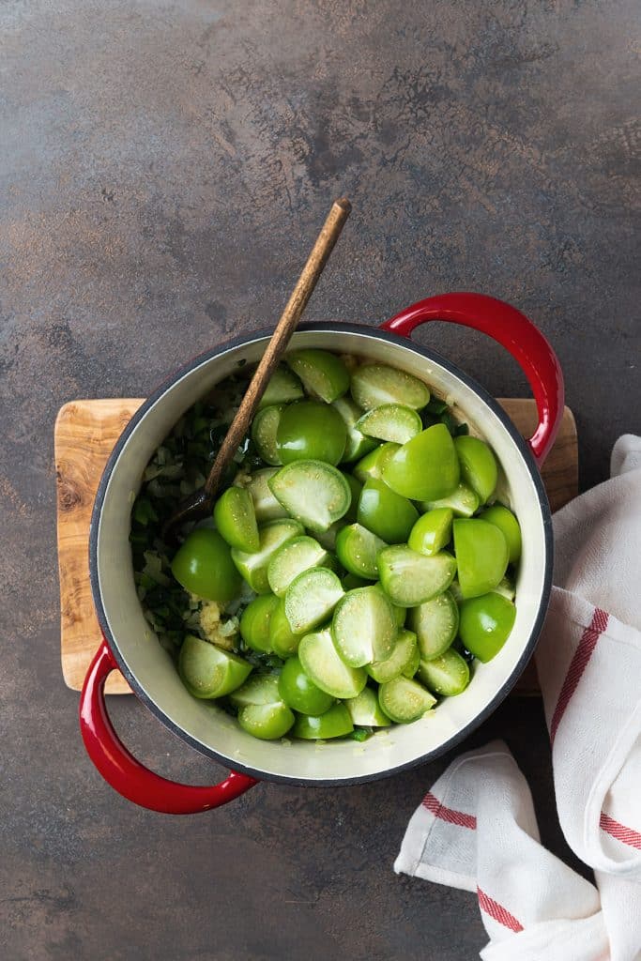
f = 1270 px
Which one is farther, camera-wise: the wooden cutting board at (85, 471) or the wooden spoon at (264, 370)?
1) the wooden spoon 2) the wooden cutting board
2

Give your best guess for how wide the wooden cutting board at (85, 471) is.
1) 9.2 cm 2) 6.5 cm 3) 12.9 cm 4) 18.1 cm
4

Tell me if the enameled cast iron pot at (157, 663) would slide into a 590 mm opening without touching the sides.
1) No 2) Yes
2

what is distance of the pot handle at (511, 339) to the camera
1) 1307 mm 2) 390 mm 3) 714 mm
3

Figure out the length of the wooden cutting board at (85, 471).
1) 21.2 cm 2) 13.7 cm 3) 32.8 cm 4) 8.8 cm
3

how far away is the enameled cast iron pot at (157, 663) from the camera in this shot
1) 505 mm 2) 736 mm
2

